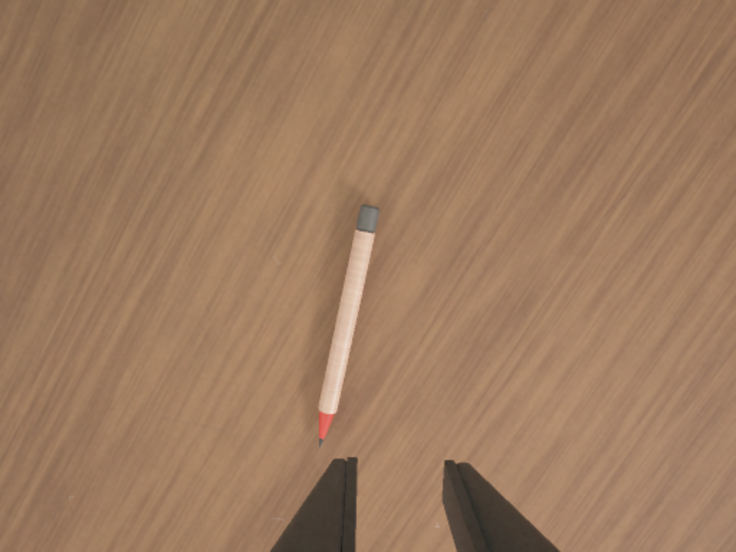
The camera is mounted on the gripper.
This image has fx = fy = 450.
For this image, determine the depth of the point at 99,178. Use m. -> ~0.183 m
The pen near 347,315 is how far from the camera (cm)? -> ~18.4 cm
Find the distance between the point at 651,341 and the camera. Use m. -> ~0.196 m
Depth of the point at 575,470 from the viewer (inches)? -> ~8.1 in
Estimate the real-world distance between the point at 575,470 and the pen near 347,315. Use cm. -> ~12.8 cm
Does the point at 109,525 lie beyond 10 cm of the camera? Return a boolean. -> True
